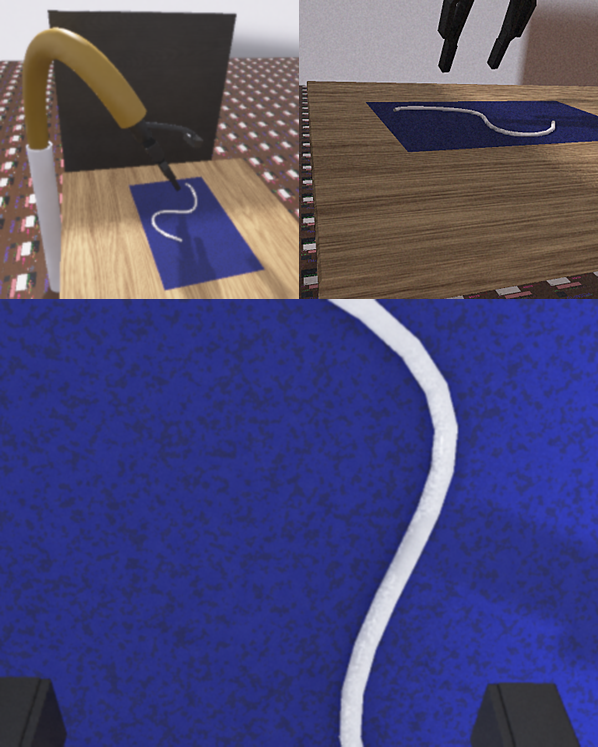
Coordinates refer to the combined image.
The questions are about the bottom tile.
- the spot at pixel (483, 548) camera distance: 20.7cm
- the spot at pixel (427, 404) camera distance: 19.8cm
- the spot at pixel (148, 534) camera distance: 19.7cm
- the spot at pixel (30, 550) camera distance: 19.5cm
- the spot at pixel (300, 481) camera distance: 19.9cm
